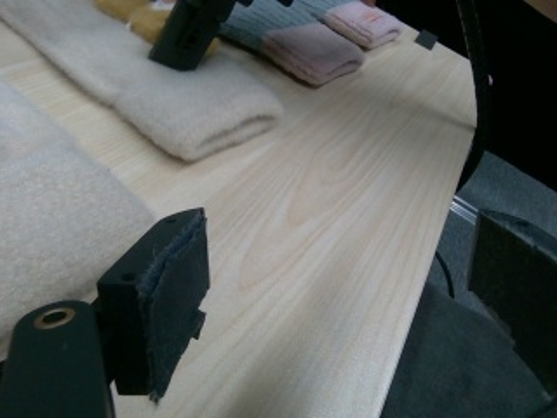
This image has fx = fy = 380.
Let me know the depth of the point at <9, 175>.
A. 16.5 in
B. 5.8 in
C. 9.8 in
B. 5.8 in
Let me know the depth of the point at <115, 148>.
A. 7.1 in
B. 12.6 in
A. 7.1 in
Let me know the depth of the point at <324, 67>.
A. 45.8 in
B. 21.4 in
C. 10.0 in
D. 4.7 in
C. 10.0 in
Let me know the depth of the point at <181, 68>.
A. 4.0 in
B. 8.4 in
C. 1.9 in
B. 8.4 in
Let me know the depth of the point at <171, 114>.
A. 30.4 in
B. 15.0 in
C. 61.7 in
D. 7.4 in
D. 7.4 in
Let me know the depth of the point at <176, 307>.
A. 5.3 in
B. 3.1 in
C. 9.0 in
B. 3.1 in
